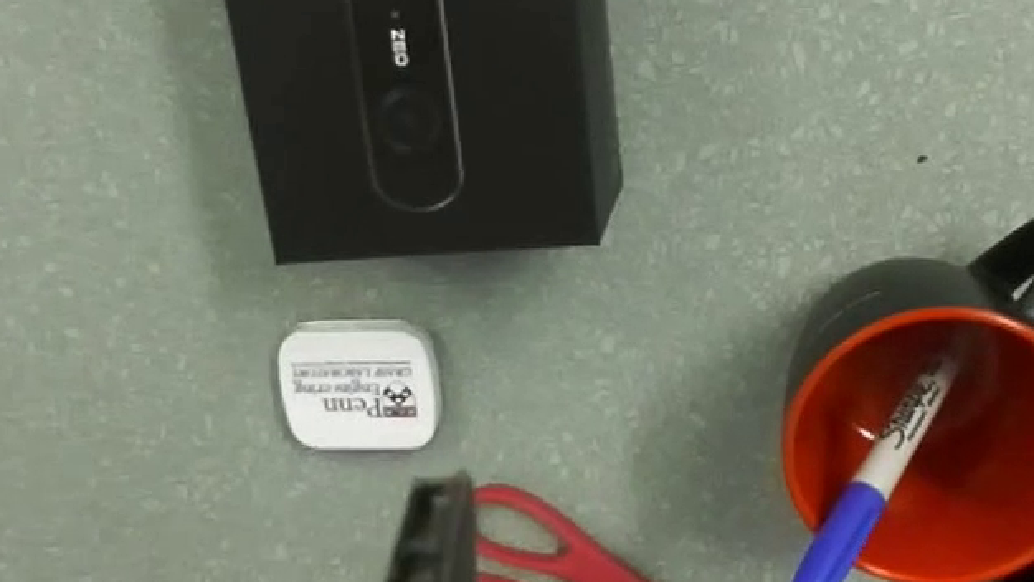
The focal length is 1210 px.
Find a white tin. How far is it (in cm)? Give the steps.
Pixel: (360, 387)
Edge pixels: (278, 386), (440, 386)
Apparent span = 440 - 278 = 162 px
Physical span ≈ 6.3 cm
Depth = focal length × physical span / apparent span = 1210 × 6.3 / 162 = 47.1 cm
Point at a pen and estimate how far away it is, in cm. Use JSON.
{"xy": [866, 483], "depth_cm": 36.5}
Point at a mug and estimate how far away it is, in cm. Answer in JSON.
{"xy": [1013, 493], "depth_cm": 38.3}
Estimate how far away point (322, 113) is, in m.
0.355
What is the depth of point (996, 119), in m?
0.400
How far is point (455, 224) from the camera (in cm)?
36.2
